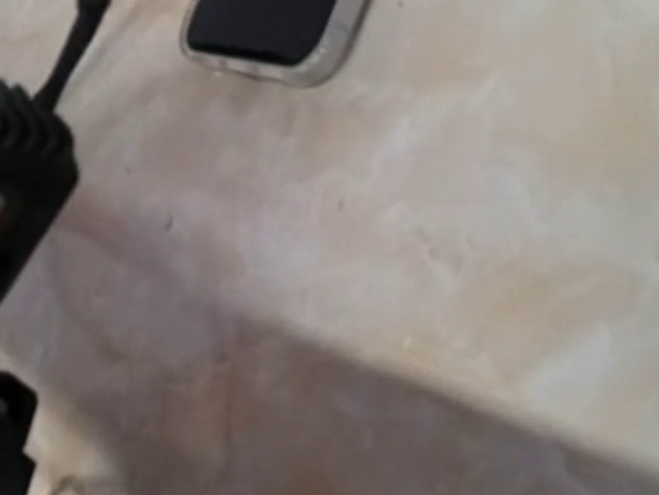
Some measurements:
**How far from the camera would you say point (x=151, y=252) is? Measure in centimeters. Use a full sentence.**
The estimated depth of point (x=151, y=252) from the camera is 31.6 cm.

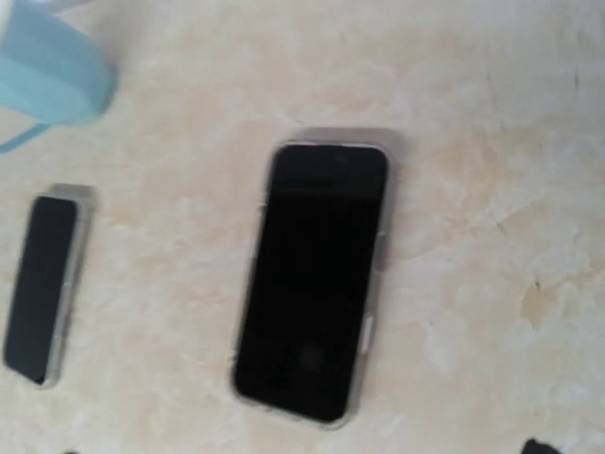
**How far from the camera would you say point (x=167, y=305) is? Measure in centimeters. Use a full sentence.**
The estimated depth of point (x=167, y=305) from the camera is 30.5 cm.

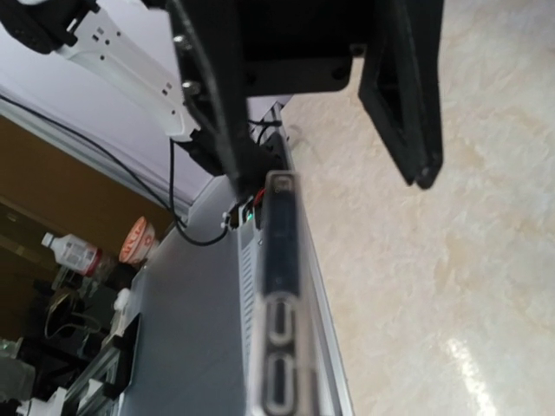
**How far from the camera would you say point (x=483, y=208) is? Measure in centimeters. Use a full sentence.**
The estimated depth of point (x=483, y=208) from the camera is 31.1 cm.

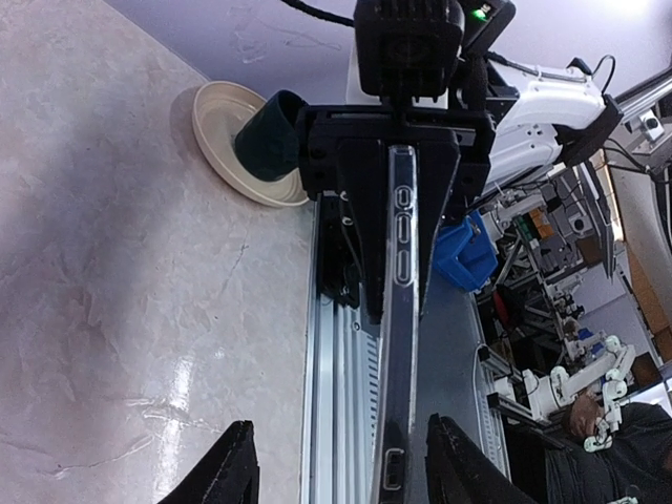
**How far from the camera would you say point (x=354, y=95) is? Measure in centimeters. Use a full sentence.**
The estimated depth of point (x=354, y=95) from the camera is 17.3 cm.

